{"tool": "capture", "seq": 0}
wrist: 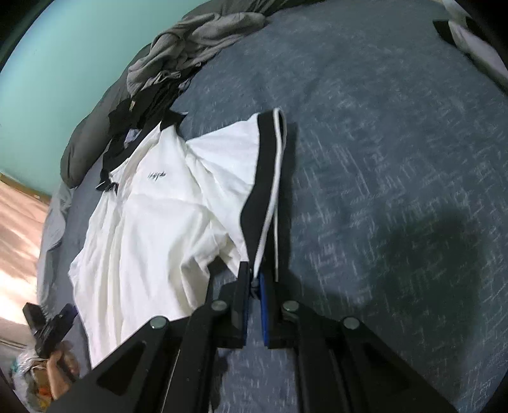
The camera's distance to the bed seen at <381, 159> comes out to 11 centimeters.
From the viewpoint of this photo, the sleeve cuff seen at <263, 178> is 14 centimeters away.
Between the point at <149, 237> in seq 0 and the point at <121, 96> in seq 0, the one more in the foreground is the point at <149, 237> in seq 0.
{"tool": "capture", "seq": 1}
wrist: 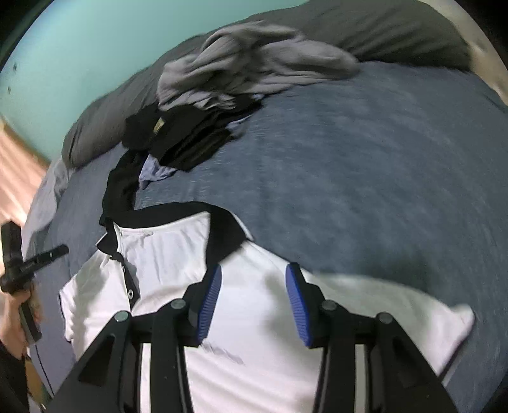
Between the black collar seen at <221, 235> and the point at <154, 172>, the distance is 24 centimeters.
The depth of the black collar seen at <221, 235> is 21 centimeters.
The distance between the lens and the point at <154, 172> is 35 centimeters.
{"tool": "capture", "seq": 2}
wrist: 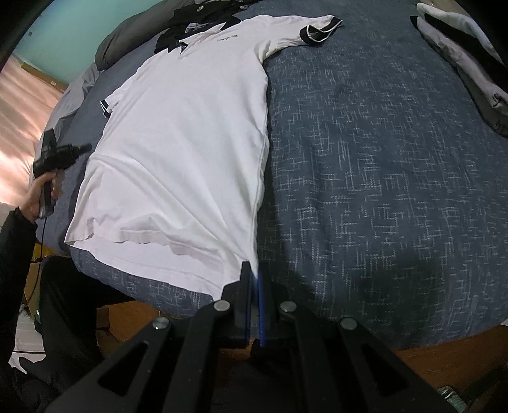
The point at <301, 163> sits 17 centimeters from the camera.
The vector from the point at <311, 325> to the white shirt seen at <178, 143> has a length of 26 centimeters.
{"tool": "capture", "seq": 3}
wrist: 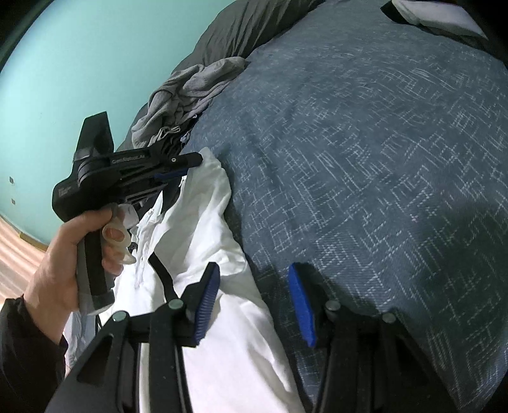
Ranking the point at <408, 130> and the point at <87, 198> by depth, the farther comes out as the point at <87, 198>.
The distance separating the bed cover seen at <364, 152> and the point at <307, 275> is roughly 9 centimeters.
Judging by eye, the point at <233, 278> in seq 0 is 14 centimeters from the camera.
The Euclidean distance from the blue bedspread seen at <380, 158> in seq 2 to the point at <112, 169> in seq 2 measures 42 centimeters.
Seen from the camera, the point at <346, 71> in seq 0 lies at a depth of 15 centimeters.
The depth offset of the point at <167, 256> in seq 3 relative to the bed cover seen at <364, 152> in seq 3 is 10 centimeters.
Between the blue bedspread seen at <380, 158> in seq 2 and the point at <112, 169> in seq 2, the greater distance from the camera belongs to the point at <112, 169> in seq 2.
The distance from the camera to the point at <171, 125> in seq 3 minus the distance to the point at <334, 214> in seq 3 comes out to 44 centimeters.
